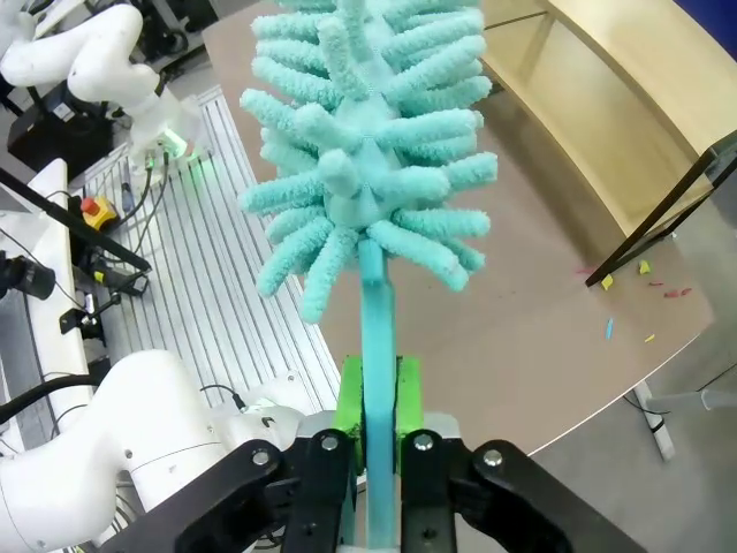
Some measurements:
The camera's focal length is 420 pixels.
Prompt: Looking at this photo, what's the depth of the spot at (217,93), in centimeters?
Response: about 100.7 cm

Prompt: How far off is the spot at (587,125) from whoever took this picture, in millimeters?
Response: about 482 mm

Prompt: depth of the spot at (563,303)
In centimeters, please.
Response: about 58.0 cm

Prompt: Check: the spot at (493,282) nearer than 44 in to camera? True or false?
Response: true

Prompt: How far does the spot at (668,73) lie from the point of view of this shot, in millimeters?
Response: about 290 mm

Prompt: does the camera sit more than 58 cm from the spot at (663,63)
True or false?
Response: false

